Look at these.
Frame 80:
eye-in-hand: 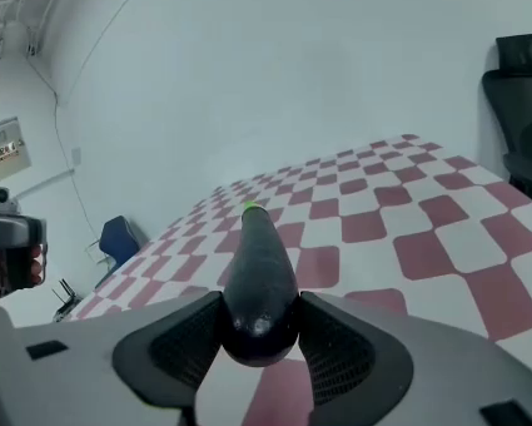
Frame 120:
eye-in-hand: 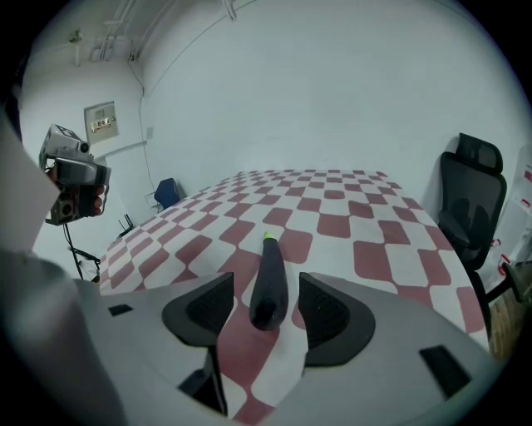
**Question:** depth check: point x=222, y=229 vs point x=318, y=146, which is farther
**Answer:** Point x=318, y=146.

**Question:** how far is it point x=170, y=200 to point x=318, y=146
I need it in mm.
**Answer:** 1798mm.

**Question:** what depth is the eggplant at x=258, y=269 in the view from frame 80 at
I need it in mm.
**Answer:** 109mm.

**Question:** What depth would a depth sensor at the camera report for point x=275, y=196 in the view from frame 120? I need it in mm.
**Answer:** 445mm.

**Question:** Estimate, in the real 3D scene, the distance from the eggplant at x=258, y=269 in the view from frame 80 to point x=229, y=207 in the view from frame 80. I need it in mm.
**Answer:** 567mm.

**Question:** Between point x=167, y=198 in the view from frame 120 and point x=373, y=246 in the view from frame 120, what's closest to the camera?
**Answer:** Point x=373, y=246 in the view from frame 120.

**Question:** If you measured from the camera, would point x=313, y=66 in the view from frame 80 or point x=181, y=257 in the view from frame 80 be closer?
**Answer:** Point x=181, y=257 in the view from frame 80.

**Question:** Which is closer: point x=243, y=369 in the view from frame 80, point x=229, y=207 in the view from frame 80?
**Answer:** Point x=243, y=369 in the view from frame 80.

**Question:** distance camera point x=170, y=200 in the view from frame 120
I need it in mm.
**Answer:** 1461mm.

